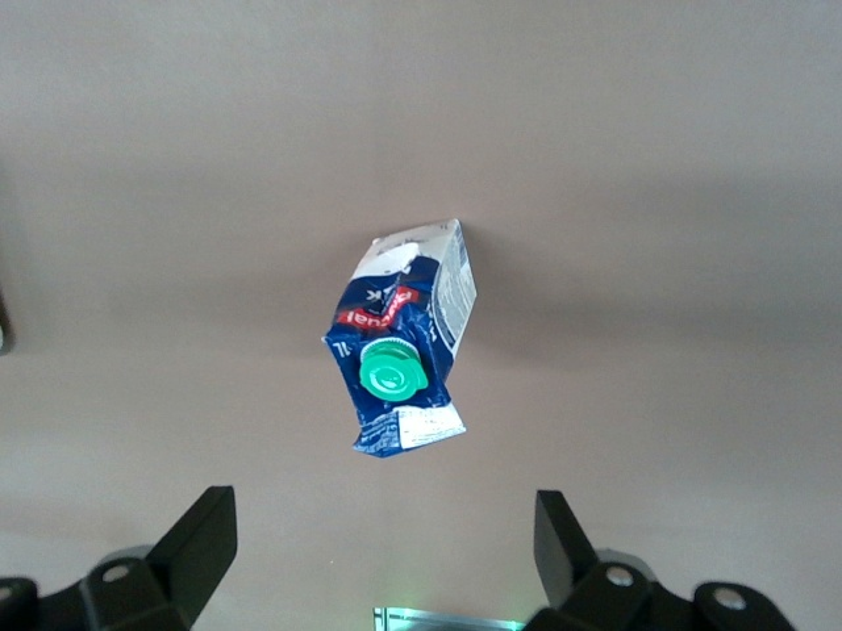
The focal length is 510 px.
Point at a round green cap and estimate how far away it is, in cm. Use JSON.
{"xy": [392, 375], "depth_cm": 25.8}
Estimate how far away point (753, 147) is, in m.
0.37
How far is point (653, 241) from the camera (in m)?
0.40
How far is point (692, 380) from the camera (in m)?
0.45
